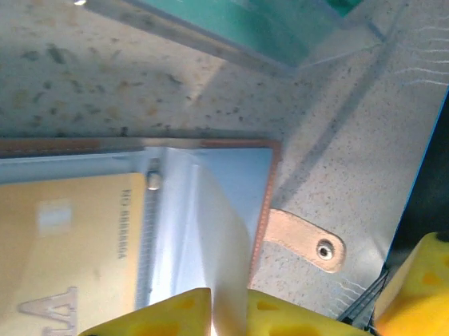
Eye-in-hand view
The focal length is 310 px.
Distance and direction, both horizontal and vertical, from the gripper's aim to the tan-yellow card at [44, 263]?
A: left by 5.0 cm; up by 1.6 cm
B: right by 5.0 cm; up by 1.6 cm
A
